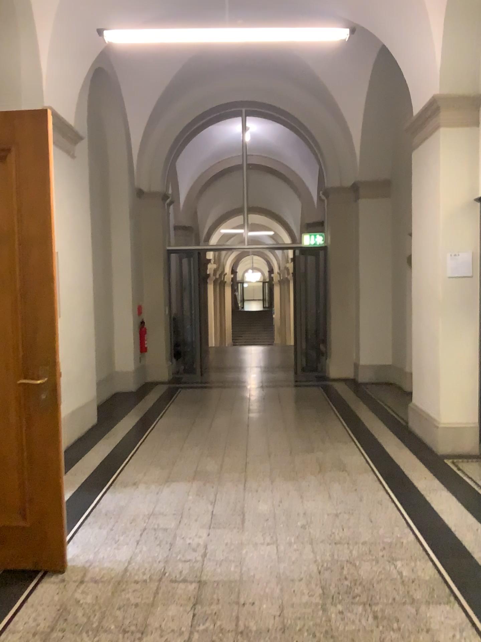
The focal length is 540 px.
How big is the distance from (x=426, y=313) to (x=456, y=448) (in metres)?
1.20

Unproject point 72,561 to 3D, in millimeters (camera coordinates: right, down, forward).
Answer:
(-910, 1306, 2889)

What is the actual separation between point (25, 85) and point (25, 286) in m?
2.59

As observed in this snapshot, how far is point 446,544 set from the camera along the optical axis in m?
3.01

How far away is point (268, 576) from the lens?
2703mm

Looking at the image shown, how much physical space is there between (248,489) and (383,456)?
4.29 feet

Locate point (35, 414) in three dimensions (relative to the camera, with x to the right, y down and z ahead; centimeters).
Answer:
(-106, 48, 275)

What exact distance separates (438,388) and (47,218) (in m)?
3.51

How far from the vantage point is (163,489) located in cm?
392

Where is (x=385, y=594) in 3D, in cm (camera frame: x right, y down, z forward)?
(68, 130, 254)

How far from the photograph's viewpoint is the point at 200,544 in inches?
121

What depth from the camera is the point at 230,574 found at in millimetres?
2730

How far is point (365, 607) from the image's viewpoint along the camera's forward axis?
8.02 feet

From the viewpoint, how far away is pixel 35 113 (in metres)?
2.70

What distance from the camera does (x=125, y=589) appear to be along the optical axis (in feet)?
8.55

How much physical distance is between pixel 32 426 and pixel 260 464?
2192 millimetres

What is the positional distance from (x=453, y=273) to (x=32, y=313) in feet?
11.4

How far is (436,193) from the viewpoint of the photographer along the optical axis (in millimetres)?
4621
